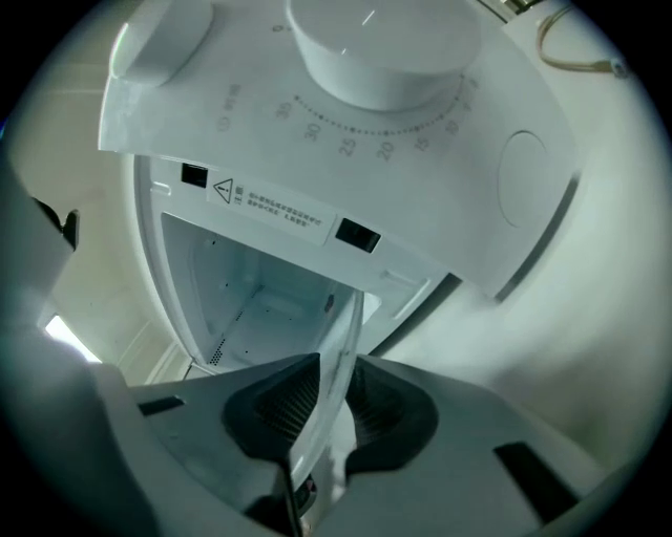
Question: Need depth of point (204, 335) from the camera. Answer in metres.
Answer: ~0.217 m

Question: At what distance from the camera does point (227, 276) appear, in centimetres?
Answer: ~27.8 cm

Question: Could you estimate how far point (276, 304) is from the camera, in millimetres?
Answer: ~433 mm

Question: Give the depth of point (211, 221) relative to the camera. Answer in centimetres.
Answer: ~8.9 cm

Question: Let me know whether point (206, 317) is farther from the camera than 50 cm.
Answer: No

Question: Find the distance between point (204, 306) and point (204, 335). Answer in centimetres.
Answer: ~5.3 cm

